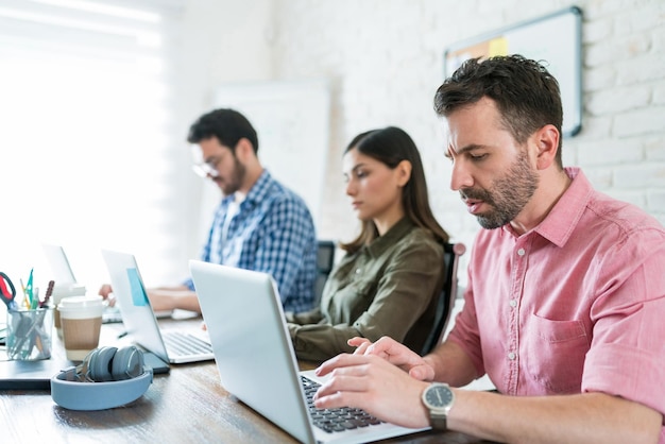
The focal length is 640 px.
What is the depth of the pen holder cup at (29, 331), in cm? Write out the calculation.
Edge pixels: (29, 309), (29, 360)
Physical size across the view ≈ 11.0 cm
Size in the image = 360 - 309 = 51 px
Depth = focal length · physical size / size in the image = 640 · 11.0 / 51 = 138.0 cm
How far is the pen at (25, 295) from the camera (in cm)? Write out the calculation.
Edge pixels: (22, 278), (27, 309)
Physical size across the view ≈ 7.1 cm
Size in the image = √((27 - 22)² + (309 - 278)²) = 31 px
Depth = focal length · physical size / size in the image = 640 · 7.1 / 31 = 146.6 cm
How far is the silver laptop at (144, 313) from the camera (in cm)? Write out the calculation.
Edge pixels: (101, 250), (201, 361)
Physical size across the view ≈ 34.4 cm
Size in the image = √((201 - 101)² + (361 - 250)²) = 149 px
Depth = focal length · physical size / size in the image = 640 · 34.4 / 149 = 147.8 cm
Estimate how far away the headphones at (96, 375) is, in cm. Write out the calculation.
Edge pixels: (50, 388), (152, 369)
Physical size across the view ≈ 17.7 cm
Size in the image = √((152 - 50)² + (388 - 369)²) = 104 px
Depth = focal length · physical size / size in the image = 640 · 17.7 / 104 = 108.9 cm
